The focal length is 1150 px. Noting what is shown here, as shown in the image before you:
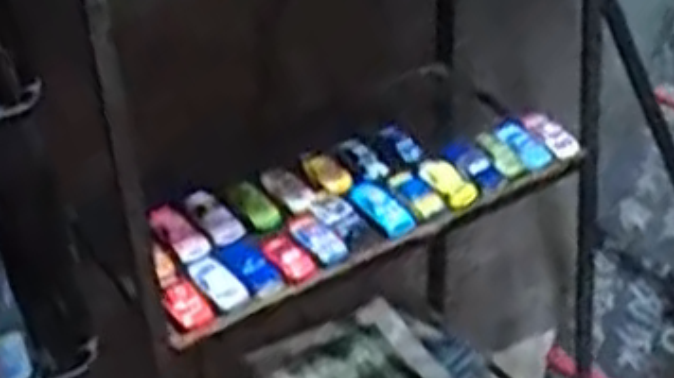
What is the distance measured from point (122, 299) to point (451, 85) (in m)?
0.597

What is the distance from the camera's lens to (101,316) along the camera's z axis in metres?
1.130

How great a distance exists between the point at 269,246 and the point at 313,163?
6.08 inches

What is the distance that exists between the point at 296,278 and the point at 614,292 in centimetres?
71.6

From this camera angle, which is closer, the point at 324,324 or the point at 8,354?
the point at 8,354

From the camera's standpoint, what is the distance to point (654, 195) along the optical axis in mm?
1667

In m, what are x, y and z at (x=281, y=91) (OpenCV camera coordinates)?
(-0.072, -0.125, 1.473)

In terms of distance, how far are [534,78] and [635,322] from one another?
439 millimetres

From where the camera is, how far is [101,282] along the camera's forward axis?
1113mm

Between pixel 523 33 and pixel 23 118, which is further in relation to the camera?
pixel 523 33

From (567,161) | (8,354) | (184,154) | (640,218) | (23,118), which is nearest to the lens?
(23,118)

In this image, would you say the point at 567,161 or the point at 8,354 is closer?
the point at 8,354

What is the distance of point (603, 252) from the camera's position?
167.9cm

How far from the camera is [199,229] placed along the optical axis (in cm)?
120.9

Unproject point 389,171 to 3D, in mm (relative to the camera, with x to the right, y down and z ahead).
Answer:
(58, -20, 1283)

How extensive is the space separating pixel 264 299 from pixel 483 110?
55.1cm

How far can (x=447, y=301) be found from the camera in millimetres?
1723

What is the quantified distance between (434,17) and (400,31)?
0.047m

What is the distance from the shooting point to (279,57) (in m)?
1.440

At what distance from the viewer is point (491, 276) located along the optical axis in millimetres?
1738

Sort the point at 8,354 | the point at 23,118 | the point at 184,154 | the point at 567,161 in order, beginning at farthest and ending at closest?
the point at 184,154
the point at 567,161
the point at 8,354
the point at 23,118

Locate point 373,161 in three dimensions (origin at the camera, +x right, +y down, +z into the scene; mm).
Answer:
(42, -31, 1297)

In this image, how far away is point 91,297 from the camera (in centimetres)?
111.8
